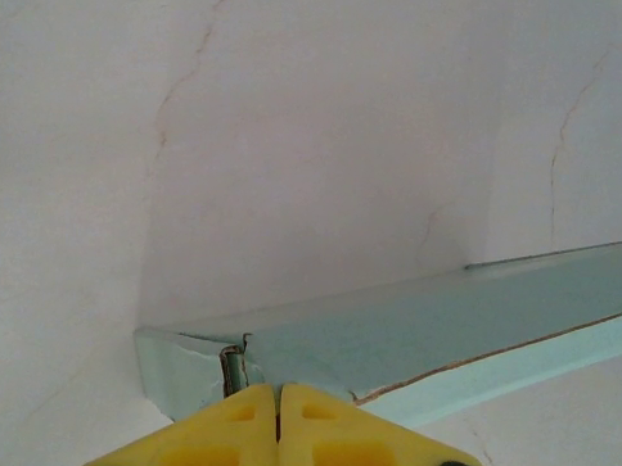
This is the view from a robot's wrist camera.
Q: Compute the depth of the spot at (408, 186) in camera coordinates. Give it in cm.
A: About 30.5 cm
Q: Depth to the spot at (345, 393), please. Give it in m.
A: About 0.096 m
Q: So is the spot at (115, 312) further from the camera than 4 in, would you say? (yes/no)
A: Yes
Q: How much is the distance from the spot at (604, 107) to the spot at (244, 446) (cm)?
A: About 42.6 cm
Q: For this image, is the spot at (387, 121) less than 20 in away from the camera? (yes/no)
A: Yes
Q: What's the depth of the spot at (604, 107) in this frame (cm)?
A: About 40.2 cm
